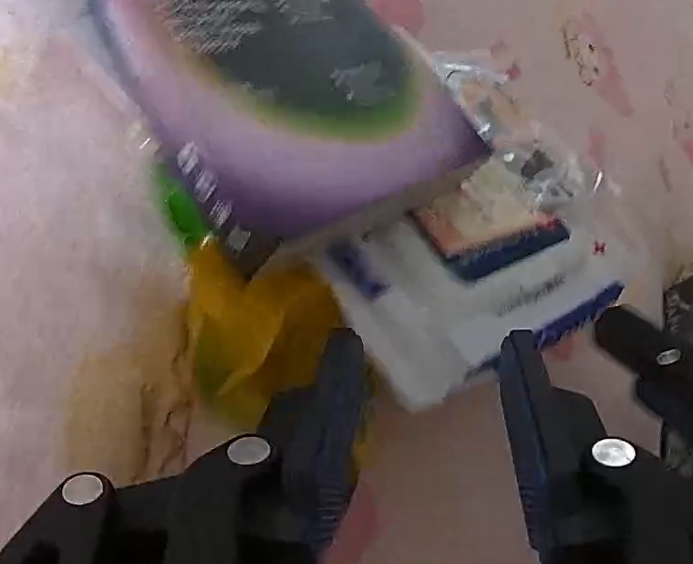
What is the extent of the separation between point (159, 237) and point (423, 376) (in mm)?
81

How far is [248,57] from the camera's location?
0.141 meters

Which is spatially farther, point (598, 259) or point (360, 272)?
point (598, 259)

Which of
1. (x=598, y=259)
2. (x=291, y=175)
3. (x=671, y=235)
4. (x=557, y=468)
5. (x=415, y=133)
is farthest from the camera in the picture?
(x=671, y=235)

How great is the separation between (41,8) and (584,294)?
212 millimetres

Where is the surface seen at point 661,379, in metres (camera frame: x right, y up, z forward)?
(0.096, -0.033, 0.154)

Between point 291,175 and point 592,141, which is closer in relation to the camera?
point 291,175

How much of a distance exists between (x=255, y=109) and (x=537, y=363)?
0.089 m

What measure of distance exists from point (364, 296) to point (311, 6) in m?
0.095

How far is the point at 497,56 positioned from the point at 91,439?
0.867 ft

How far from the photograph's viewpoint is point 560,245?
8.07 inches

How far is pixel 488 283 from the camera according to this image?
17.2 cm

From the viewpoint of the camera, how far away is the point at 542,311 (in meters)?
0.181

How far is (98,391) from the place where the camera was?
0.130 meters

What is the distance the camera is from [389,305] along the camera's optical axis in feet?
0.477

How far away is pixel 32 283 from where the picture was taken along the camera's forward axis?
12.6 centimetres

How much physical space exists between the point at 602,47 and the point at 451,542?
36.1 cm

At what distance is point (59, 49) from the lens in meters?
0.140

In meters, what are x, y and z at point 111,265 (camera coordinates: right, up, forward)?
(-0.063, 0.003, 0.141)

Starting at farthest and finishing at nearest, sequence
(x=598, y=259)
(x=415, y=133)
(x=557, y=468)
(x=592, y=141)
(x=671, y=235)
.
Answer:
1. (x=671, y=235)
2. (x=592, y=141)
3. (x=598, y=259)
4. (x=415, y=133)
5. (x=557, y=468)

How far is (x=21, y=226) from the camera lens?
127 millimetres

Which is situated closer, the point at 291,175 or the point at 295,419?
the point at 295,419

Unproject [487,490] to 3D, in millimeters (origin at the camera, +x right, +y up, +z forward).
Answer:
(47, -75, 185)
